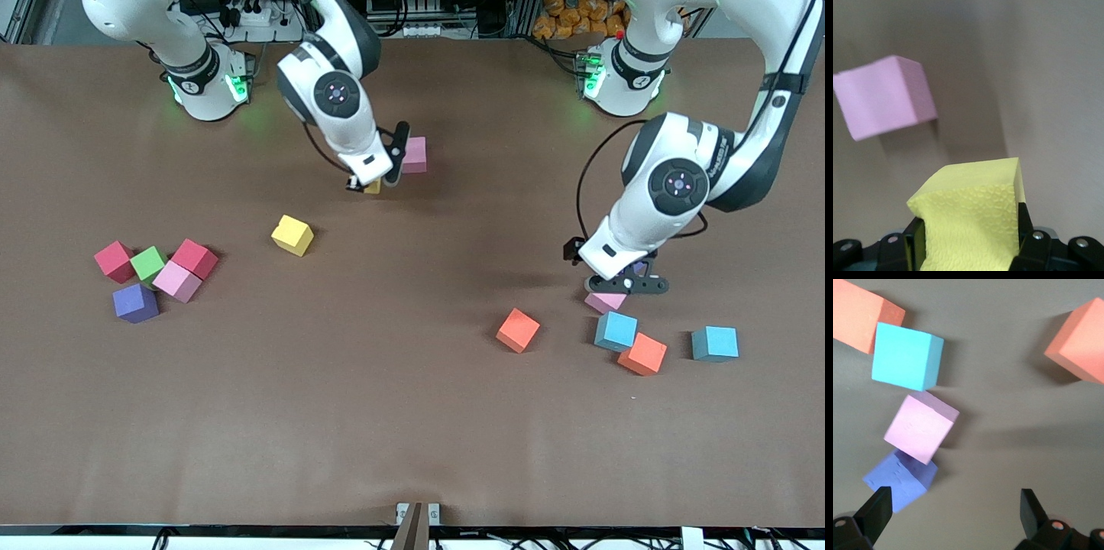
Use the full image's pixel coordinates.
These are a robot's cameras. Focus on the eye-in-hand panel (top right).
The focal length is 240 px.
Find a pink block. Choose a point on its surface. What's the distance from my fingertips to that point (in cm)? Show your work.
Where the fingertips would meet: at (974, 213), depth: about 16.4 cm
Pink block: at (884, 97), depth: about 19.9 cm
Ahead = object depth - fingertip depth = 19.9 - 16.4 = 3.5 cm
Right of the fingertips: about -7.8 cm
Down from the fingertips: about -8.4 cm
Distance = sqrt(ahead^2 + right^2 + down^2) = sqrt(3.5^2 + (-7.8)^2 + (-8.4)^2) = 12.0 cm
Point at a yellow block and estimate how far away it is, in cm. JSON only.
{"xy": [970, 218], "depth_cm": 12.9}
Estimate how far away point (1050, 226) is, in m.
0.25
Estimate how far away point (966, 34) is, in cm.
23.8
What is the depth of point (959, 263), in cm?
12.8
